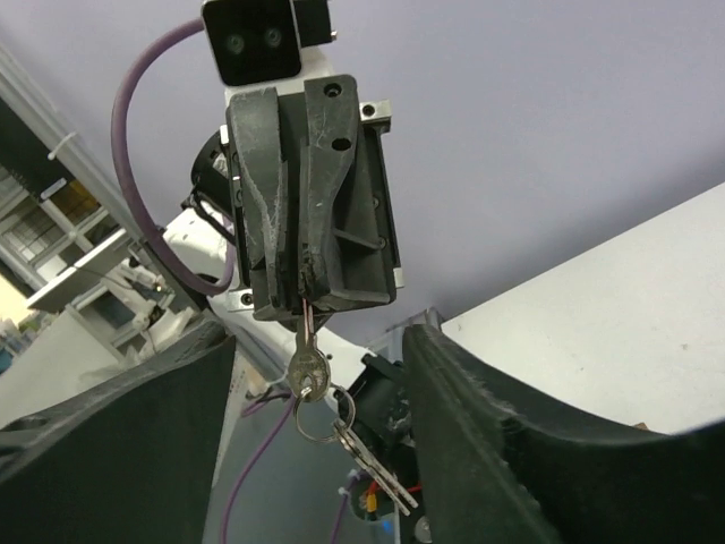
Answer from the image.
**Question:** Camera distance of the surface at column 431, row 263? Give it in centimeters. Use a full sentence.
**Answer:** From the viewpoint of this photo, the surface at column 431, row 263 is 77.5 cm away.

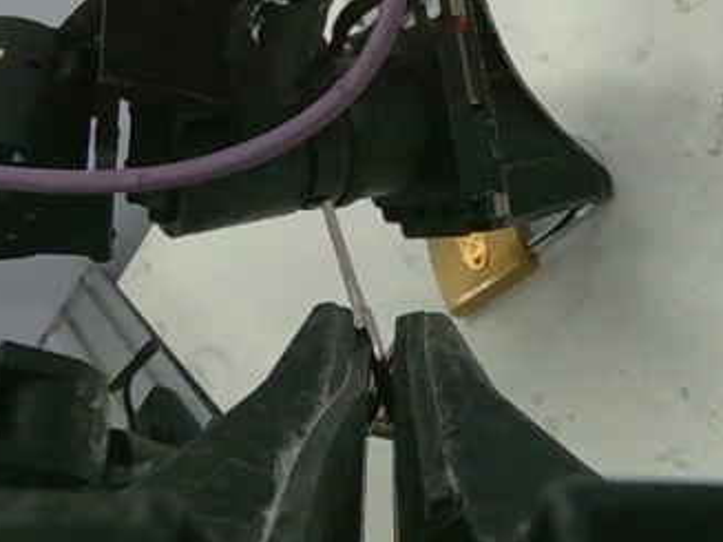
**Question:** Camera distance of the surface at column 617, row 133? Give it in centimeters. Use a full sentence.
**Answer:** From the viewpoint of this photo, the surface at column 617, row 133 is 45.6 cm away.

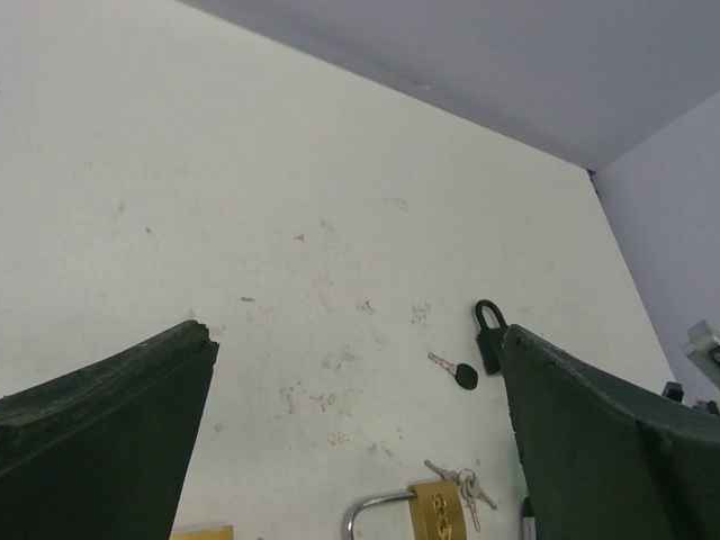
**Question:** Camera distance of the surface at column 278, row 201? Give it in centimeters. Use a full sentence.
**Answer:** From the viewpoint of this photo, the surface at column 278, row 201 is 48.7 cm away.

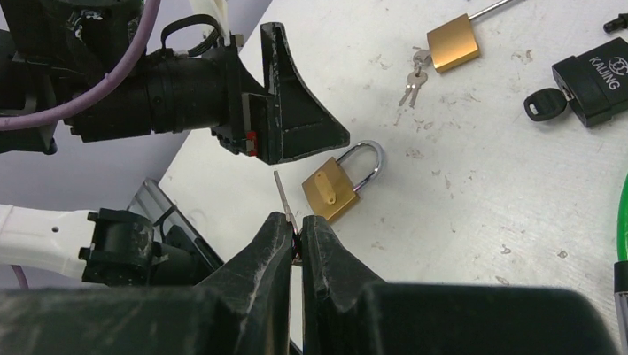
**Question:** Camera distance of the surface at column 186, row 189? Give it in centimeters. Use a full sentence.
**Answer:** From the viewpoint of this photo, the surface at column 186, row 189 is 65.0 cm away.

